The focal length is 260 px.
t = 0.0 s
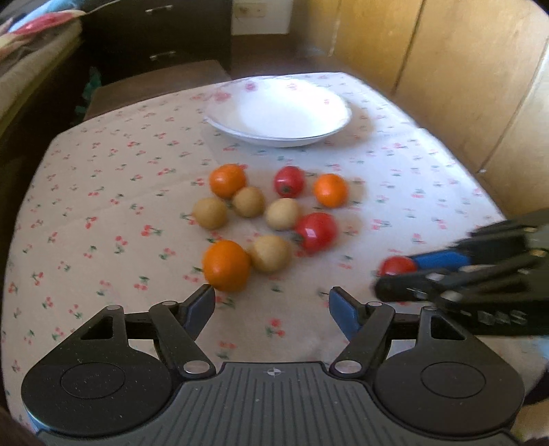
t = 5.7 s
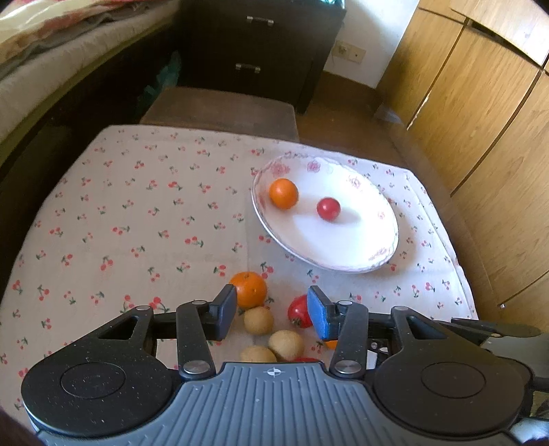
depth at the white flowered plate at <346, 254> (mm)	287
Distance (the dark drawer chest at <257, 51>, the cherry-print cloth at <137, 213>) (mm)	817
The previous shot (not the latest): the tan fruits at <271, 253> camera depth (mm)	175
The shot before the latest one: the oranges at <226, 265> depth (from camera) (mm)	164
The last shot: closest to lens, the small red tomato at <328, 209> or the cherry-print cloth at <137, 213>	cherry-print cloth
